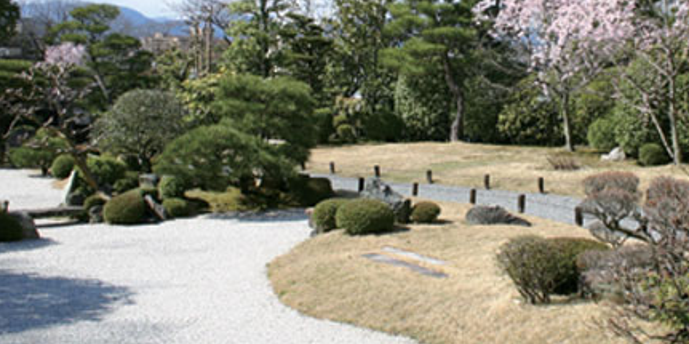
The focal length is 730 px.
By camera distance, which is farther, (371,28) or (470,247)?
(371,28)

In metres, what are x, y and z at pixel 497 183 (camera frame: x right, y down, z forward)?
(4.27, 0.32, 20.05)

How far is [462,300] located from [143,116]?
1572 cm

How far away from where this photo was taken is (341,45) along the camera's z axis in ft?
121

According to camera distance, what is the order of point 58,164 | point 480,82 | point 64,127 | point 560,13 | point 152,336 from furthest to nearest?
1. point 480,82
2. point 58,164
3. point 64,127
4. point 560,13
5. point 152,336

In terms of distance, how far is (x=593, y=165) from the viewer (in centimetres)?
2195

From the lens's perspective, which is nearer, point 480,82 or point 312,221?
point 312,221

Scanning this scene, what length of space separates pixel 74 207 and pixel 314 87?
19685 millimetres

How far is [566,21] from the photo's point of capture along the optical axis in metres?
14.3

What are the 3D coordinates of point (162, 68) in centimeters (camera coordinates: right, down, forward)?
(-940, -551, 4016)

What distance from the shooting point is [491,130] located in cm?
3177

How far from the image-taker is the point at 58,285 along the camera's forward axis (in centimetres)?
1192

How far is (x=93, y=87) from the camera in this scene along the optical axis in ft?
122

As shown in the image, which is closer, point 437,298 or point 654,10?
point 437,298

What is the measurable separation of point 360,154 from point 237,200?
10.8 meters

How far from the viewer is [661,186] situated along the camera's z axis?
1131 centimetres

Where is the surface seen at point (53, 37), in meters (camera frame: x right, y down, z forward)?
(-14.71, -6.97, 40.01)

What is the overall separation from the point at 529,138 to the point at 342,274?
2097cm

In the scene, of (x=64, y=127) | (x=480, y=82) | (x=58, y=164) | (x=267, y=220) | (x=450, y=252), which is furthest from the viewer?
(x=480, y=82)

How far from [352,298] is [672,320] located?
4597 millimetres

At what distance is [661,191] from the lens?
10838 millimetres

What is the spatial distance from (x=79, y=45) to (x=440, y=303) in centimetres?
3111

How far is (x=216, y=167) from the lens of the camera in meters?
17.9
